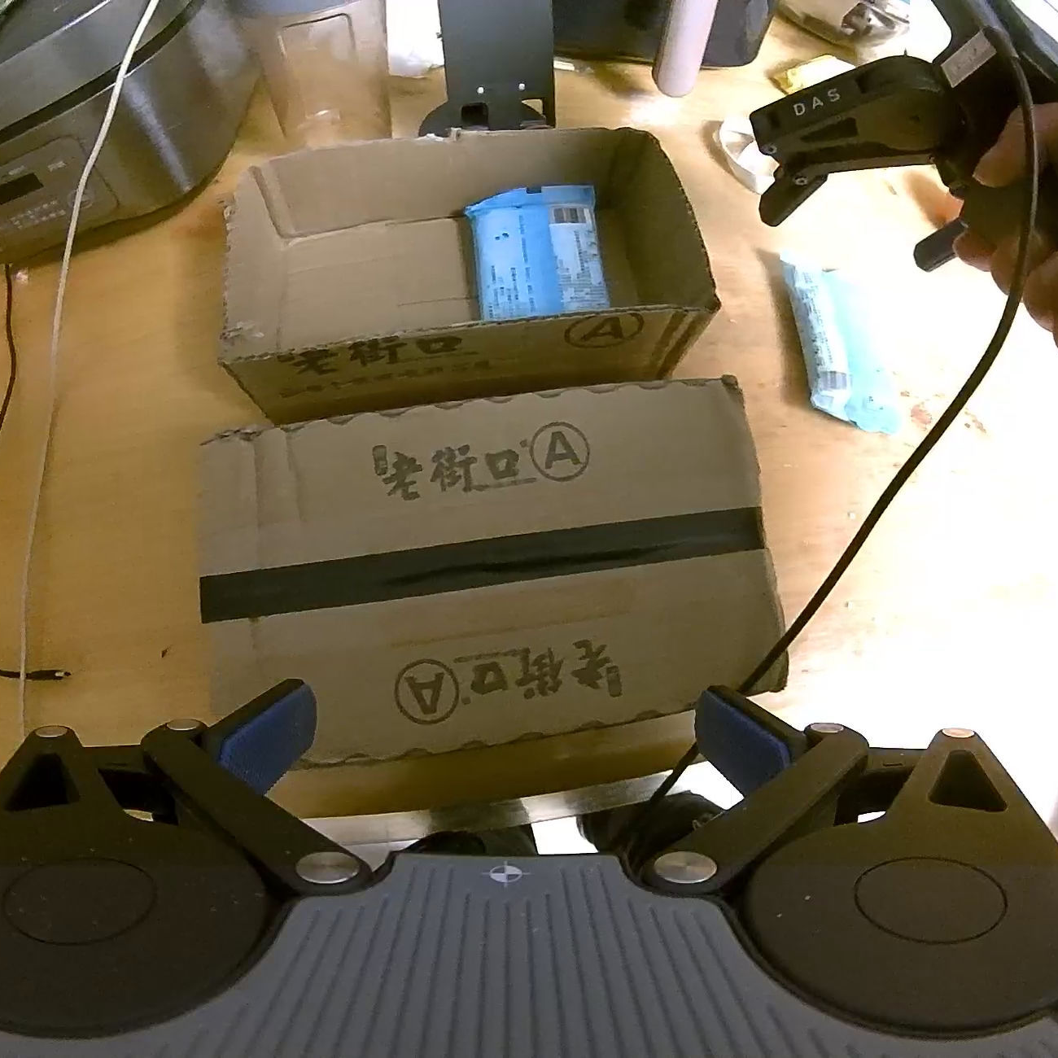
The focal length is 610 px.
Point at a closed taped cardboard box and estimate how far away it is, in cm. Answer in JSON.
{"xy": [485, 562], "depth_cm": 22.4}
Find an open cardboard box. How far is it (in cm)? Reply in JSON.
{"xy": [664, 204], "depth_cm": 28.9}
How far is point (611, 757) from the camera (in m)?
0.30
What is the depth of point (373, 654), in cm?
21.5
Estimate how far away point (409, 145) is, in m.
0.28
